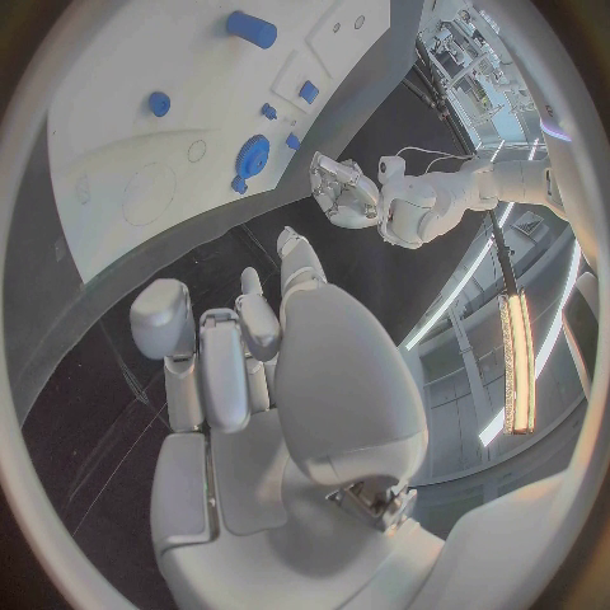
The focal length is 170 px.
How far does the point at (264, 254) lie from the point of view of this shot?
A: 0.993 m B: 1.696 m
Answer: A: 0.993 m
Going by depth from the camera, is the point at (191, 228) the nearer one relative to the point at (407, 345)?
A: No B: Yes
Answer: B: Yes
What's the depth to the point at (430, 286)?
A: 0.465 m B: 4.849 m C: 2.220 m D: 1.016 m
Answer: D: 1.016 m
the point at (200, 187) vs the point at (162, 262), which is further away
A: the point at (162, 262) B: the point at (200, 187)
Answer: A: the point at (162, 262)
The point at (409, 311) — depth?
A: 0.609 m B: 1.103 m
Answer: B: 1.103 m
